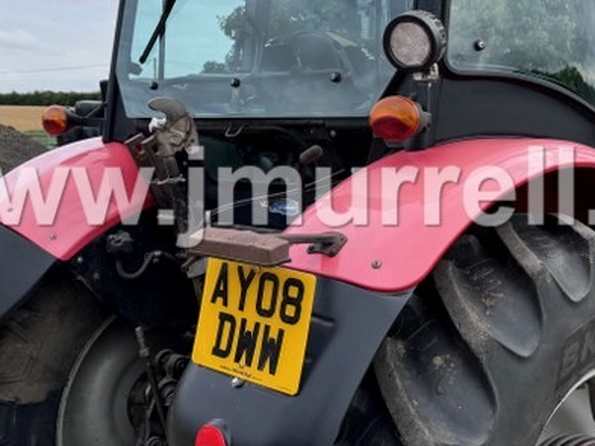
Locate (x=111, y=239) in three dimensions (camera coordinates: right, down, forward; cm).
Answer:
(-57, 5, 264)

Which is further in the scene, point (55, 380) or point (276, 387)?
point (55, 380)

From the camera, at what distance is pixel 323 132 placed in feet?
7.76

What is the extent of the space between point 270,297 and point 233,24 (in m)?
1.34

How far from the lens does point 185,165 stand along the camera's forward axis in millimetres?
2641

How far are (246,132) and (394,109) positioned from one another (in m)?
0.76

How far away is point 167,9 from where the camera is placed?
2.90m

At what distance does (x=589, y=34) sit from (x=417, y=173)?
99 centimetres

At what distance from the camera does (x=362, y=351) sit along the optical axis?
61.8 inches

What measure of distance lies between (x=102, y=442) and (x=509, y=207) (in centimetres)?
173

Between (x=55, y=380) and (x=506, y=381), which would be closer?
(x=506, y=381)

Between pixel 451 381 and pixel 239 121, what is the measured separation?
4.01ft

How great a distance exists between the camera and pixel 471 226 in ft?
6.05

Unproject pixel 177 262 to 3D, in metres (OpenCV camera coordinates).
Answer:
(-0.38, 0.13, 2.76)

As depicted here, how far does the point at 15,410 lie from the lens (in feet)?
8.76

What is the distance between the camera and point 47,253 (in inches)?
100

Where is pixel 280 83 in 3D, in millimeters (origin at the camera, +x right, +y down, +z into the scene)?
(-47, -418, 2483)

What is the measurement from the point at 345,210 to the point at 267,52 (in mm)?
951

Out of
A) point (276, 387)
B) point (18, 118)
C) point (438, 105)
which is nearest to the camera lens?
point (276, 387)

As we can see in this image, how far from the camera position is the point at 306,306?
5.35ft

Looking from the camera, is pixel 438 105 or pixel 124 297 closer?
pixel 438 105

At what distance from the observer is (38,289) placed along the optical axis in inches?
106

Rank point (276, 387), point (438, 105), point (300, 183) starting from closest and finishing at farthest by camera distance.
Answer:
point (276, 387) < point (438, 105) < point (300, 183)
